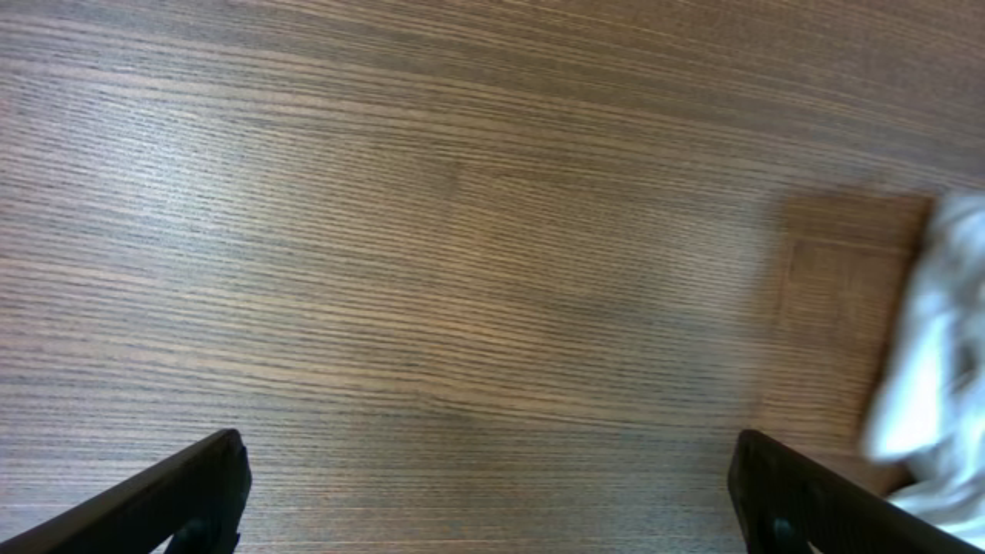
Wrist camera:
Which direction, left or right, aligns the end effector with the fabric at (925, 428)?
right
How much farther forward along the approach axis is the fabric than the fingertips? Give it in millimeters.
128
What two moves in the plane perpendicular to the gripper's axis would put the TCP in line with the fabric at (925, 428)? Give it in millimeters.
right by 227 and down by 113
